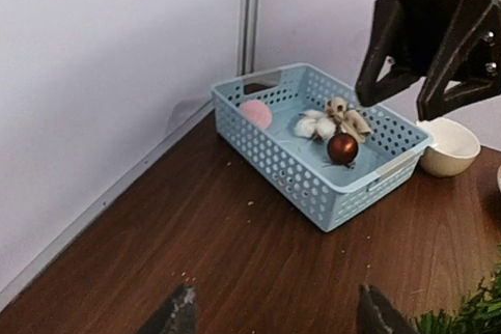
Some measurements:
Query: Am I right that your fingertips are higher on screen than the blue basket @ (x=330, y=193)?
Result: No.
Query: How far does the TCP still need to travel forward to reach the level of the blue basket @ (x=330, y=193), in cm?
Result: Estimated 24.8 centimetres.
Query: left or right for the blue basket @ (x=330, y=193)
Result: For the blue basket @ (x=330, y=193), it's right.
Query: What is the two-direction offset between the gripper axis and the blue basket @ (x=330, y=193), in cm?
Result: Move the gripper 5.9 centimetres to the right and 13.9 centimetres down.
